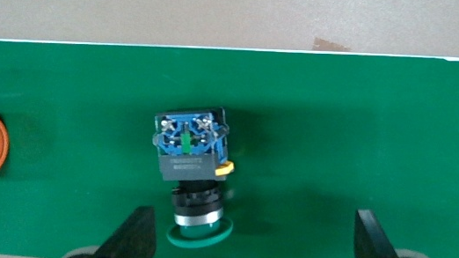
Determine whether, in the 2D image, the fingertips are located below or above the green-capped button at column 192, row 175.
The fingertips appear below the green-capped button at column 192, row 175 in the 2D image.
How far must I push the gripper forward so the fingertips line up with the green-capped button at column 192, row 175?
About 1.0 in along the axis.
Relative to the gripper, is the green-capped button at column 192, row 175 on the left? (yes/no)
Yes.
